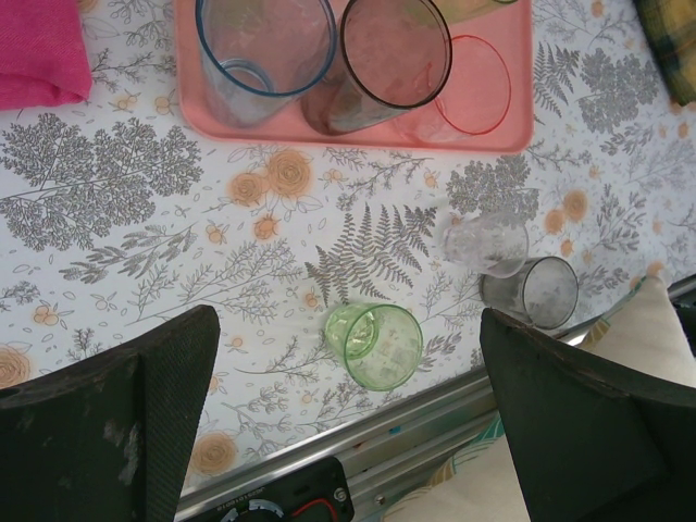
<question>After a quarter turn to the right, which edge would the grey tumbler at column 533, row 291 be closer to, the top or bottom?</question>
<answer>Bottom.</answer>
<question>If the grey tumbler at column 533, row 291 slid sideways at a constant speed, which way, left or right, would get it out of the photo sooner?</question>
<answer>Right.</answer>
